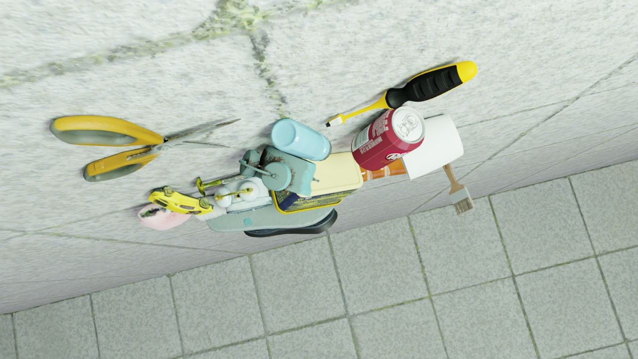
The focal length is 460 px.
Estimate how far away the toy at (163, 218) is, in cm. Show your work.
Edge pixels: (139, 211), (181, 224)
True size: about 8.0 cm
Size in pixels = sqrt((181 - 139)^2 + (224 - 211)^2) = 44 px
Depth = focal length * true size / size in pixels = 460 * 8.0 / 44 = 83.6 cm
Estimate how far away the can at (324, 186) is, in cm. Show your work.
Edge pixels: (279, 211), (355, 161)
True size: about 16.1 cm
Size in pixels = sqrt((355 - 279)^2 + (211 - 161)^2) = 91 px
Depth = focal length * true size / size in pixels = 460 * 16.1 / 91 = 81.4 cm
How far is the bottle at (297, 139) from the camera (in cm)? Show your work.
Edge pixels: (272, 128), (330, 153)
True size: about 8.3 cm
Size in pixels = sqrt((330 - 272)^2 + (153 - 128)^2) = 63 px
Depth = focal length * true size / size in pixels = 460 * 8.3 / 63 = 60.6 cm
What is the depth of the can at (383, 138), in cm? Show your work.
Edge pixels: (354, 158), (422, 117)
True size: about 11.2 cm
Size in pixels = sqrt((422 - 354)^2 + (158 - 117)^2) = 79 px
Depth = focal length * true size / size in pixels = 460 * 11.2 / 79 = 65.2 cm
